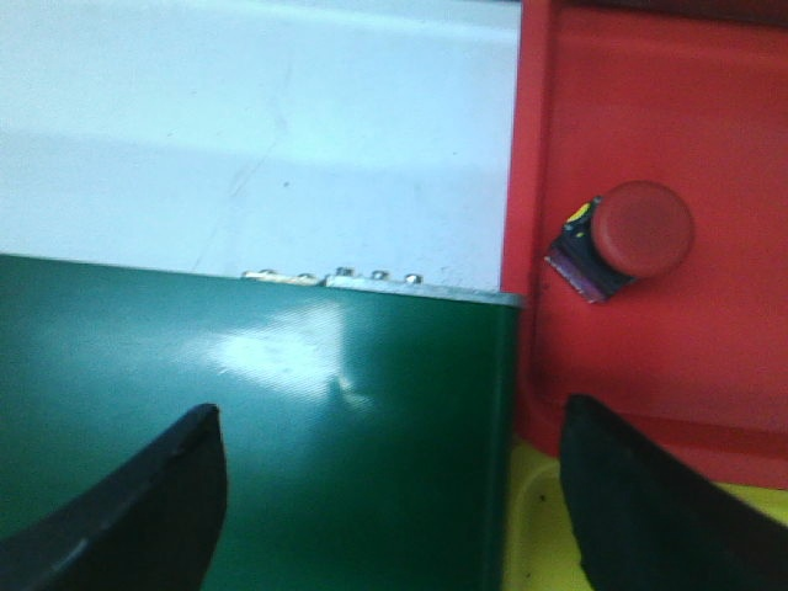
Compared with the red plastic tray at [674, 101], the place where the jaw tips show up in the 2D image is lower.
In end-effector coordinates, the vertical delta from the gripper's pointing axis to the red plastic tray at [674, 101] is 4.7cm up.
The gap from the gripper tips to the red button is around 15.6cm.
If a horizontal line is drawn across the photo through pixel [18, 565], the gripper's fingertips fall above it.
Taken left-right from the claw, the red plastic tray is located 14.2cm to the right.
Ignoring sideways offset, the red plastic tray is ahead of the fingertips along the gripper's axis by 23.2cm.
